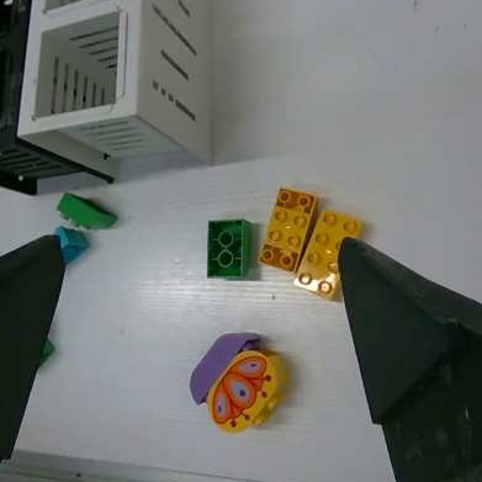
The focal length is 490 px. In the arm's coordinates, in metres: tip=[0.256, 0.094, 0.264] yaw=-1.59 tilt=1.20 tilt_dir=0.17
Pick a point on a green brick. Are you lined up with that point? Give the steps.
Green brick: at (227, 234)
Where the gripper would land if lowered vertically: (354, 297)
Gap right in the picture ≈ -0.096 m
Gap up in the picture ≈ 0.051 m
Picture right, in the arm's axes = (cos(yaw), sin(yaw)) = (cos(-1.59), sin(-1.59)) = (-0.019, -1.000)
Picture up, in the arm's axes = (-sin(yaw), cos(yaw)) = (1.000, -0.019)
Move = gap right × picture right + gap up × picture up = -0.096 × (-0.019, -1.000) + 0.051 × (1.000, -0.019) = (0.053, 0.095) m
Goal = tip + move = (0.256, 0.094) + (0.053, 0.095) = (0.309, 0.189) m
Distance to move = √(0.053² + 0.095²) = 0.109 m
Lined up (within 0.02 m)? 0.109 ≥ 0.02, so no
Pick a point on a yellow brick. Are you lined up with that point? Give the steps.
Yellow brick: at (318, 271)
Where the gripper would land if lowered vertically: (354, 297)
Gap right in the picture ≈ -0.021 m
Gap up in the picture ≈ 0.018 m
Picture right, in the arm's axes = (cos(yaw), sin(yaw)) = (cos(-1.59), sin(-1.59)) = (-0.019, -1.000)
Picture up, in the arm's axes = (-sin(yaw), cos(yaw)) = (1.000, -0.019)
Move = gap right × picture right + gap up × picture up = -0.021 × (-0.019, -1.000) + 0.018 × (1.000, -0.019) = (0.018, 0.021) m
Goal = tip + move = (0.256, 0.094) + (0.018, 0.021) = (0.274, 0.115) m
Distance to move = √(0.018² + 0.021²) = 0.028 m
Lined up (within 0.02 m)? 0.028 ≥ 0.02, so no
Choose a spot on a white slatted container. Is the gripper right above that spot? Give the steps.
White slatted container: at (126, 95)
Where the gripper would land if lowered vertically: (354, 297)
Gap right in the picture ≈ -0.119 m
Gap up in the picture ≈ 0.130 m
Picture right, in the arm's axes = (cos(yaw), sin(yaw)) = (cos(-1.59), sin(-1.59)) = (-0.019, -1.000)
Picture up, in the arm's axes = (-sin(yaw), cos(yaw)) = (1.000, -0.019)
Move = gap right × picture right + gap up × picture up = -0.119 × (-0.019, -1.000) + 0.130 × (1.000, -0.019) = (0.132, 0.117) m
Goal = tip + move = (0.256, 0.094) + (0.132, 0.117) = (0.388, 0.211) m
Distance to move = √(0.132² + 0.117²) = 0.176 m
Lined up (within 0.02 m)? 0.176 ≥ 0.02, so no
